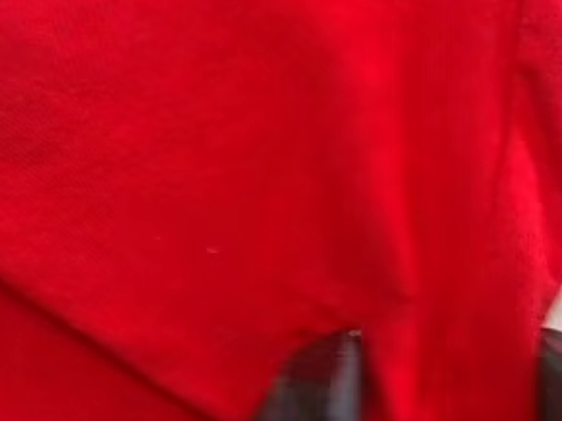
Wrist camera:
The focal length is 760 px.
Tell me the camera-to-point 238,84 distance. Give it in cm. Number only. 11.8
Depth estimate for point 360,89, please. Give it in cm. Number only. 11.0
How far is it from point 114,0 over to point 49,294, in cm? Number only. 4.9
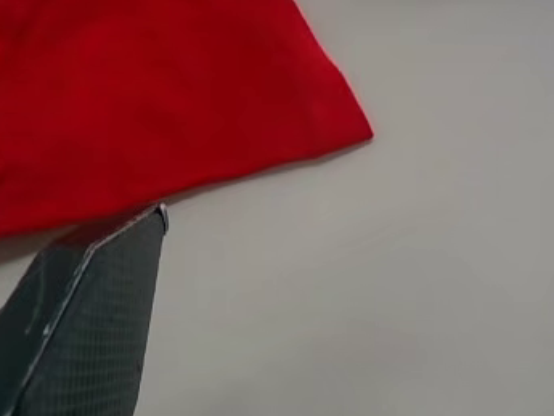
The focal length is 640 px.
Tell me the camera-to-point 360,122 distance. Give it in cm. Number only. 19.0
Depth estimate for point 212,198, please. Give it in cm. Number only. 18.2
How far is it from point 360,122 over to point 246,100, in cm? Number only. 3.8
